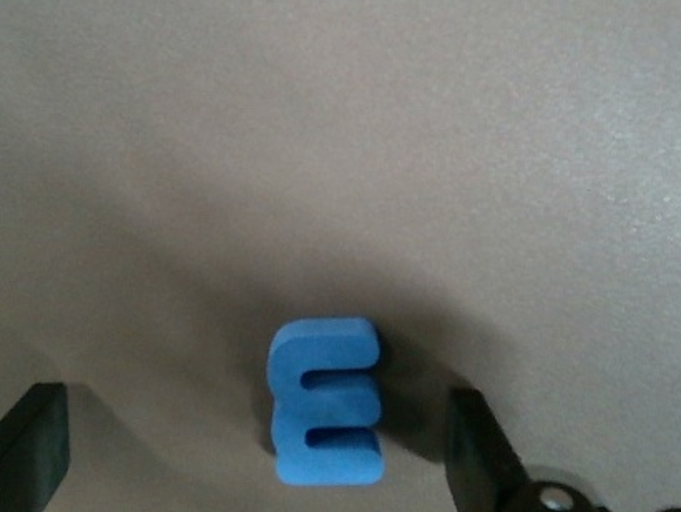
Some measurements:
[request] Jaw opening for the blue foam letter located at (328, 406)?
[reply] 0.023 metres.
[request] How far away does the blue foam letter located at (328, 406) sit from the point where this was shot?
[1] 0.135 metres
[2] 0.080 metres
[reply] [1]
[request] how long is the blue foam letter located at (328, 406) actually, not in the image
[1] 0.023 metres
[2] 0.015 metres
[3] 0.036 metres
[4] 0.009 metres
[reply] [3]
